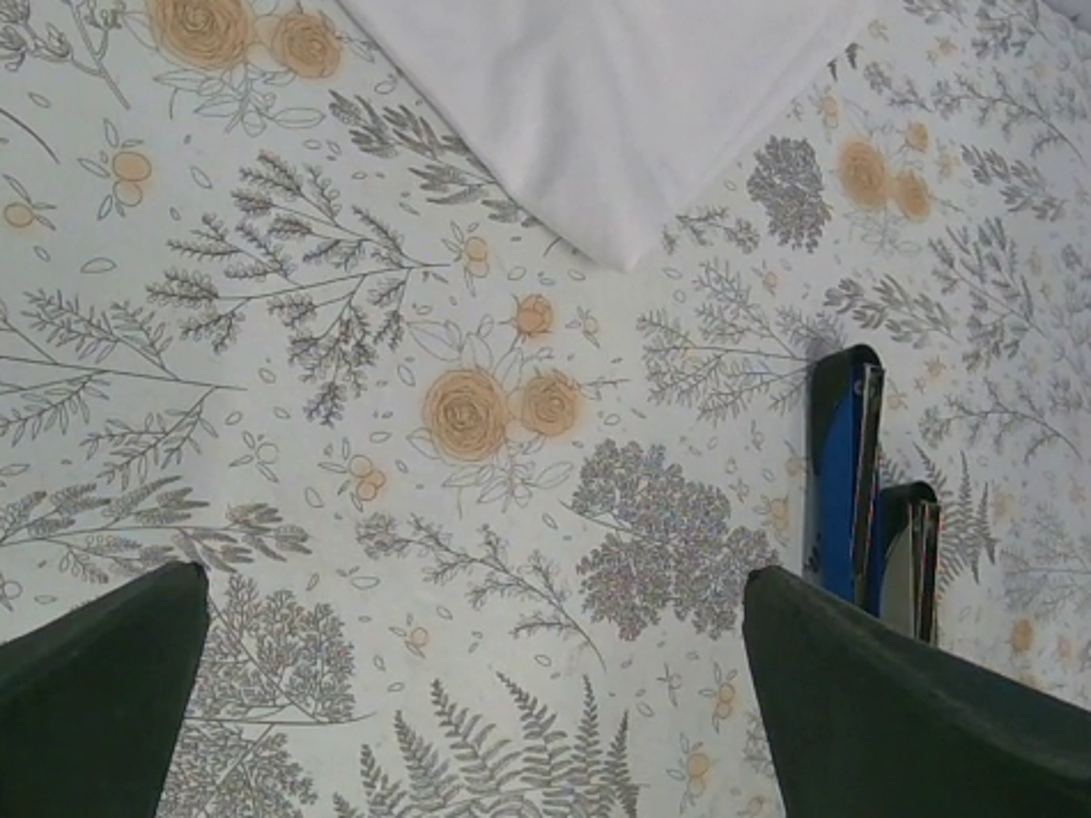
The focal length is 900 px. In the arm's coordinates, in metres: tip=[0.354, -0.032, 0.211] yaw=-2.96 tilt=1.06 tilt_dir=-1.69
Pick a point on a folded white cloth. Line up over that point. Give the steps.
Folded white cloth: pixel (602, 21)
Where the gripper would land: (222, 568)
Error right in the image ≈ 0.155 m
Error up in the image ≈ 0.244 m
Image right, in the arm's axes = (cos(yaw), sin(yaw)) = (cos(-2.96), sin(-2.96)) = (-0.984, -0.181)
Image up, in the arm's axes = (-sin(yaw), cos(yaw)) = (0.181, -0.984)
Move = error right × image right + error up × image up = 0.155 × (-0.984, -0.181) + 0.244 × (0.181, -0.984) = (-0.108, -0.268) m
New position = tip + move = (0.354, -0.032) + (-0.108, -0.268) = (0.246, -0.300) m
Distance to move = √((-0.108)² + (-0.268)²) = 0.289 m
Lined up before the move (within 0.02 m)? 0.289 ≥ 0.02, so no
